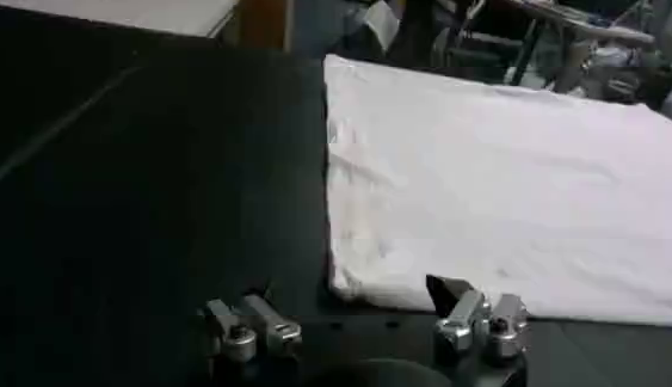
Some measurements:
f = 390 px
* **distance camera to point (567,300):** 0.271 meters
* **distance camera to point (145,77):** 0.517 meters
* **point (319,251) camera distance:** 0.291 meters
